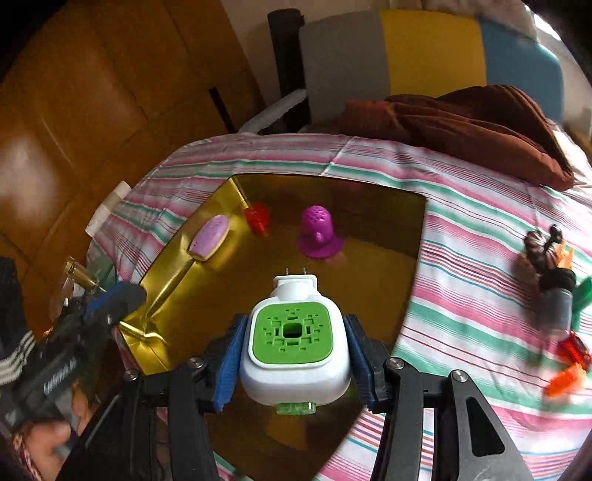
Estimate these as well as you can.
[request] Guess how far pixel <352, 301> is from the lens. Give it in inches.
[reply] 8.2 in
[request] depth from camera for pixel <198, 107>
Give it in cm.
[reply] 88.2 cm
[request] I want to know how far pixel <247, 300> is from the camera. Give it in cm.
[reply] 24.3 cm
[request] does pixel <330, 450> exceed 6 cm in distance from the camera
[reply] yes
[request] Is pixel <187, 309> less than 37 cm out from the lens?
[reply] yes
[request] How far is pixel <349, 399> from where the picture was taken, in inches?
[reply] 6.2 in
